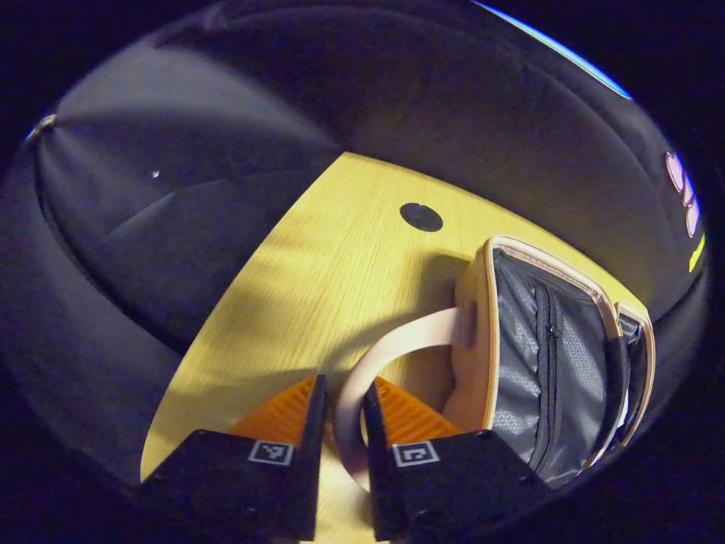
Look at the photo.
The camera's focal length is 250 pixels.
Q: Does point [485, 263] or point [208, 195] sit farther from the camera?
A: point [208, 195]
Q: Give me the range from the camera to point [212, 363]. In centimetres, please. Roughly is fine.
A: around 13 cm
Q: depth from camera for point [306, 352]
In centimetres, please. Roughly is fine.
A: around 16 cm
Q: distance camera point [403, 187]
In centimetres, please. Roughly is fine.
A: around 32 cm
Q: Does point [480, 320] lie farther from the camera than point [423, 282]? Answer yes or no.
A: no
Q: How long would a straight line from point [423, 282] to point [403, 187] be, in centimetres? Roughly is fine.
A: around 18 cm
